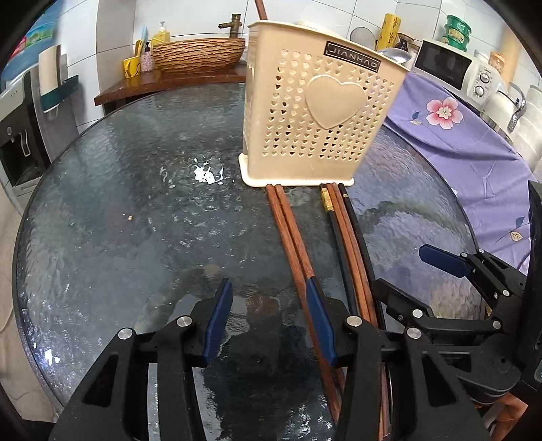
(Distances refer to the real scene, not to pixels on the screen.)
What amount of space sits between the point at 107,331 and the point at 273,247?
0.15m

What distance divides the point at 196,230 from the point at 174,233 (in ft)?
0.06

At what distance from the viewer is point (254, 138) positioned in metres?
0.17

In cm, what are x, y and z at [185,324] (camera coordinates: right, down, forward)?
(-3.4, 3.8, 7.2)

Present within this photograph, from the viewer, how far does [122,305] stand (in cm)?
11.4

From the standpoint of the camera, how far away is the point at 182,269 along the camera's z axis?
14.1 cm

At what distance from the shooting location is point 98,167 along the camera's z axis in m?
0.20

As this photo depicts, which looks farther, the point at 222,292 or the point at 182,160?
the point at 182,160

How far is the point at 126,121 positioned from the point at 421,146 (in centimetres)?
84.3

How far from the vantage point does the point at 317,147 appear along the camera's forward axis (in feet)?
0.59

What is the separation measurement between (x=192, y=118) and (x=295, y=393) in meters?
0.39

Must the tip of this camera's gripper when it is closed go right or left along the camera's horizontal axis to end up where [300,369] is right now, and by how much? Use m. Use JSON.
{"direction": "right", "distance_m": 0.019}

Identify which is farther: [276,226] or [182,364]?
[276,226]

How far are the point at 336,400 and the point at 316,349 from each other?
0.04 metres

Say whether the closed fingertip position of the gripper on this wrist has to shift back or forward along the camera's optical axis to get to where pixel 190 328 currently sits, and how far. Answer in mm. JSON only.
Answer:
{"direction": "back", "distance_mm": 60}

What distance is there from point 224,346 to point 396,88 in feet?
0.81

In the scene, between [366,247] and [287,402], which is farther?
[366,247]

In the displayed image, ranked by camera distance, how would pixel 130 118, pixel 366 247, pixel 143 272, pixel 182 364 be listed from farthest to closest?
pixel 130 118 > pixel 366 247 > pixel 143 272 > pixel 182 364

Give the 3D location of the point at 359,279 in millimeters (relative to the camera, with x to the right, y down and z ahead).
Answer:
(70, 40, 151)

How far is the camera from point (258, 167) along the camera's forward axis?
0.624 feet

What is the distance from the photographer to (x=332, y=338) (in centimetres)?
6.4

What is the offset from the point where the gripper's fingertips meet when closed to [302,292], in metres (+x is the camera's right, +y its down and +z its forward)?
(0.023, 0.010, 0.010)

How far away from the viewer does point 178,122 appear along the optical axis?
0.29 metres

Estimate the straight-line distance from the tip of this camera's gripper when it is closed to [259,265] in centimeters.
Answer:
2.6

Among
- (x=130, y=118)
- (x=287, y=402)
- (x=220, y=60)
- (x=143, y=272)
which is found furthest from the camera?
(x=220, y=60)

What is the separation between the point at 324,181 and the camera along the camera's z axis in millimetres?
219

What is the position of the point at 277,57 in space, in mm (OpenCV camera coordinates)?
(5, -117, 107)
